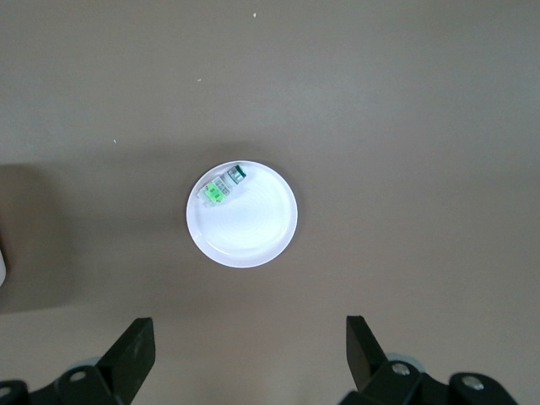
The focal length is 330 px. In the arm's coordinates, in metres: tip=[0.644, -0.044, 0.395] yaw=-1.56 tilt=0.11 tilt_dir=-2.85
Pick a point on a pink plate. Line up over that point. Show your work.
Pink plate: at (242, 214)
Spot straight below the gripper: (255, 188)
Gap right in the image ≈ -0.023 m
Gap up in the image ≈ -0.045 m
Image right, in the arm's axes = (cos(yaw), sin(yaw)) = (cos(-1.56), sin(-1.56)) = (0.011, -1.000)
Image up, in the arm's axes = (-sin(yaw), cos(yaw)) = (1.000, 0.011)
Move = gap right · image right + gap up · image up = -0.023 · (0.011, -1.000) + (-0.045) · (1.000, 0.011) = (-0.045, 0.023) m
Target = tip + move = (0.644, -0.044) + (-0.045, 0.023) = (0.599, -0.021) m
Distance to move = √((-0.045)² + 0.023²) = 0.051 m
Lined up already (within 0.02 m)? 0.051 ≥ 0.02, so no
